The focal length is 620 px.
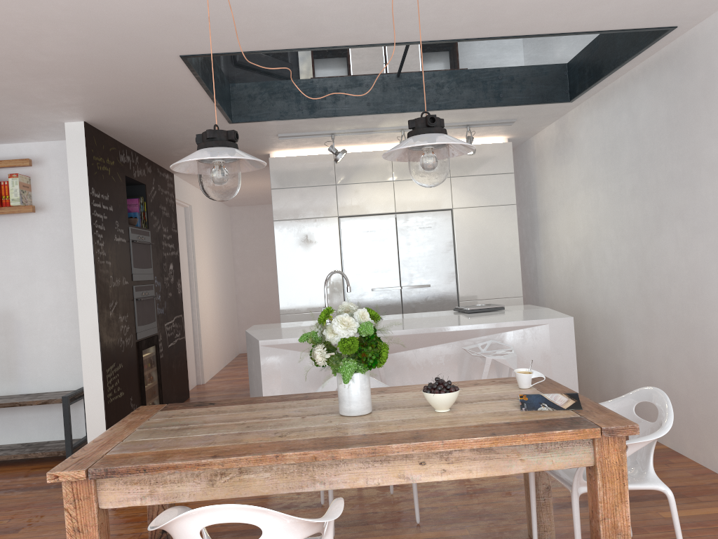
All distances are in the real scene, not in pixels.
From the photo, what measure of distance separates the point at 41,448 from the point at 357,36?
12.8 ft

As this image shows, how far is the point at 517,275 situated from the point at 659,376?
2183 millimetres

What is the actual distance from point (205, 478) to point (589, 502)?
130 centimetres

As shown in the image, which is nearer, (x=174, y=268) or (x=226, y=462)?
(x=226, y=462)

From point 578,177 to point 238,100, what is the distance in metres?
2.85

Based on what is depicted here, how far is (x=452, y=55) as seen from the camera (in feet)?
14.9

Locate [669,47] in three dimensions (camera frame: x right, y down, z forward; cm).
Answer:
(185, -132, 371)

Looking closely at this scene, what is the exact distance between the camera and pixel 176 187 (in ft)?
23.2

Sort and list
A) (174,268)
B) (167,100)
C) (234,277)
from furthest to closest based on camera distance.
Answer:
(234,277) > (174,268) > (167,100)

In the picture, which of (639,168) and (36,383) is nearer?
(639,168)

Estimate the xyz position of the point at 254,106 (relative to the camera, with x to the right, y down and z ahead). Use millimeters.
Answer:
(-815, -1267, 4833)

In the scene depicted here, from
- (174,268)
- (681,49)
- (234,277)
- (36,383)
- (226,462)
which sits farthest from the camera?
(234,277)

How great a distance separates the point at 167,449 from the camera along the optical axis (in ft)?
6.97

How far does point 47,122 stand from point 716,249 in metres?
4.42

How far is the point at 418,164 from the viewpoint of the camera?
2.42 metres

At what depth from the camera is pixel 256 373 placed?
14.2ft

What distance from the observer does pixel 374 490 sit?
3.65 meters

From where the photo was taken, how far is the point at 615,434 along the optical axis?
2015 mm

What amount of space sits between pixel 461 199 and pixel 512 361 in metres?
2.59

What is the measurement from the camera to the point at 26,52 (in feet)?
10.3

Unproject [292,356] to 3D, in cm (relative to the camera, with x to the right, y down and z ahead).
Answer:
(-45, 58, 419)

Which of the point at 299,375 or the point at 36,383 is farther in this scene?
the point at 36,383

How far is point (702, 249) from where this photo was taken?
3.52 meters
